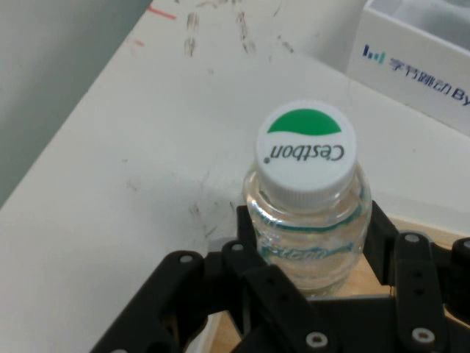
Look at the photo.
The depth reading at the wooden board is 31 centimeters.
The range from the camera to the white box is 33 centimeters.
